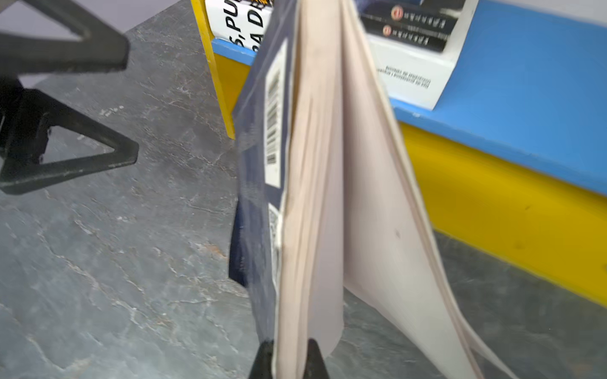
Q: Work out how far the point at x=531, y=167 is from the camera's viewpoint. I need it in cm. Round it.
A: It's roughly 23 centimetres from the lens.
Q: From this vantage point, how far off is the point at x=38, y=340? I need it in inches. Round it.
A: Its depth is about 11 inches.
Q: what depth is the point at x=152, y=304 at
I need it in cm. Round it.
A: Approximately 30 centimetres.
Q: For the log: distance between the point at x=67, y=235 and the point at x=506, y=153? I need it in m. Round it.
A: Somewhere around 0.46 metres.
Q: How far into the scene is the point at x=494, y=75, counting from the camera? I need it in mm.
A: About 271 millimetres.
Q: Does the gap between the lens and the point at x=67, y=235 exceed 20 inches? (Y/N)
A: N
